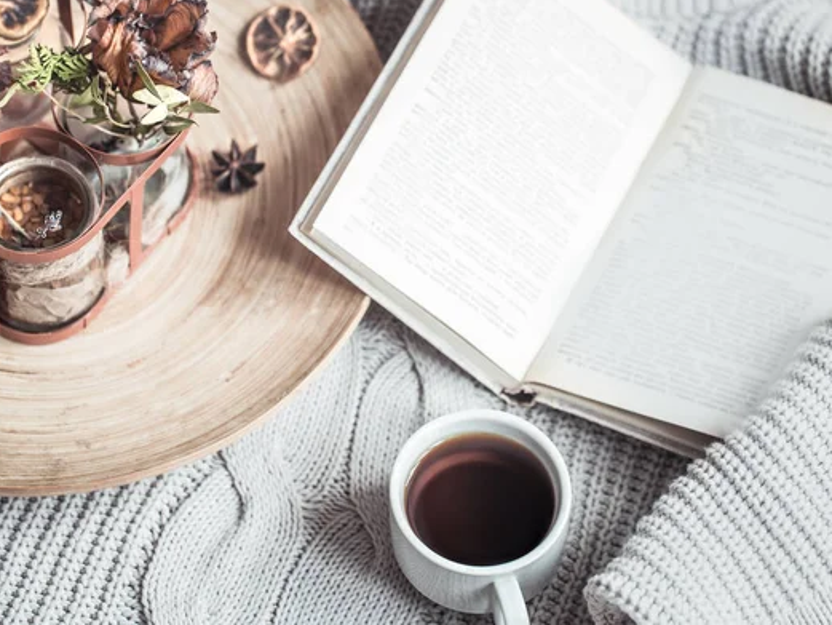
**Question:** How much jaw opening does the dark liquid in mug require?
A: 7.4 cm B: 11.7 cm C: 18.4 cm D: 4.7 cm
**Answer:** A

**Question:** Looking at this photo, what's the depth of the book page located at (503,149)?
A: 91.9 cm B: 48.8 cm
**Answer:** A

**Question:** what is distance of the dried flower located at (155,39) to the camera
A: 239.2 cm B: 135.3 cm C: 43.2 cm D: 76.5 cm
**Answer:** D

